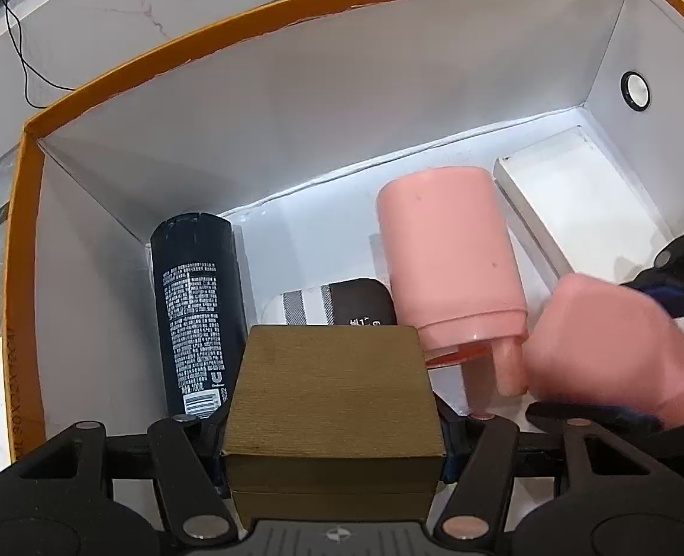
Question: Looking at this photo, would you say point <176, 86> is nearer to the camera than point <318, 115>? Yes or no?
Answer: yes

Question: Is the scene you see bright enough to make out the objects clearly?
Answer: Yes, it's well lit

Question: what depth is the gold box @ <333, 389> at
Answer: approximately 11.6 centimetres

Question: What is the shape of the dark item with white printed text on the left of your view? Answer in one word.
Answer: Cylindrical

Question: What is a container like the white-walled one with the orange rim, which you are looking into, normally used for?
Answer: It is normally used for holding or storing items.

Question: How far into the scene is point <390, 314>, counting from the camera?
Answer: approximately 18.0 centimetres

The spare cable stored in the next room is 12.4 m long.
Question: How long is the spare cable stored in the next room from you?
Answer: The spare cable in the next room is 12.4 m long.

